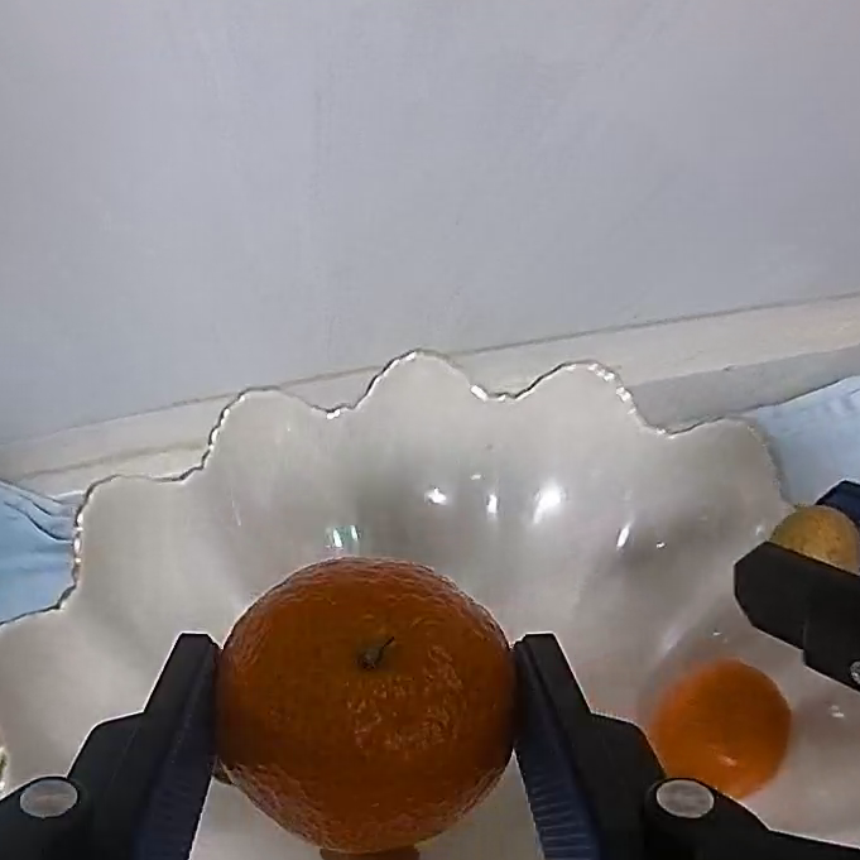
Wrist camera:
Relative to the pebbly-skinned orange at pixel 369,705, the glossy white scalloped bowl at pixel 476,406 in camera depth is farther.
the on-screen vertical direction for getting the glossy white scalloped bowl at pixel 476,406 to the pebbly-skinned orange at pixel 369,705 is down
